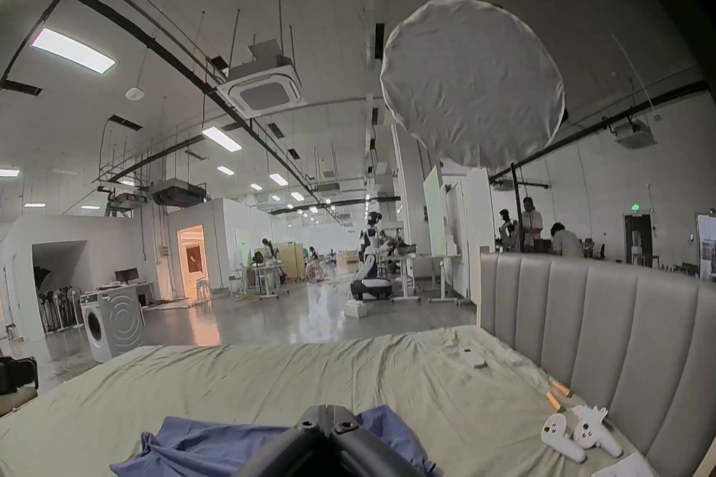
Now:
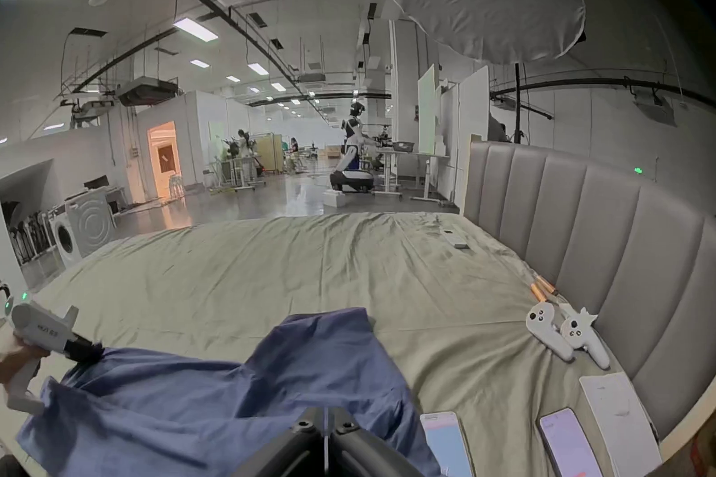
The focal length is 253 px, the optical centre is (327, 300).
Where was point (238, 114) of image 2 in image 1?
[261, 222]
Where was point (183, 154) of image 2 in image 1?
[210, 258]
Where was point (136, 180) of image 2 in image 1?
[165, 277]
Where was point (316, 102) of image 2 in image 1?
[332, 209]
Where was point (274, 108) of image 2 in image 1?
[294, 215]
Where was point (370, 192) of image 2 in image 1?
[390, 299]
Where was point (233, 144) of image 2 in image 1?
[258, 252]
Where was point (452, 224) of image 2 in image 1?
[471, 340]
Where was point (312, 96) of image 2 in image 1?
[328, 203]
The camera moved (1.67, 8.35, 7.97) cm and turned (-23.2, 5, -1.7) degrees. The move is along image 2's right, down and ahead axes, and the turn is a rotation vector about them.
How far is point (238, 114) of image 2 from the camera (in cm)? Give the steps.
In image 1: (261, 222)
Lens distortion: too large to triangulate
Depth: about 564.0 cm
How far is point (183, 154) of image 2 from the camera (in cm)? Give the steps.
In image 1: (210, 258)
Lens distortion: too large to triangulate
Depth: about 548.6 cm
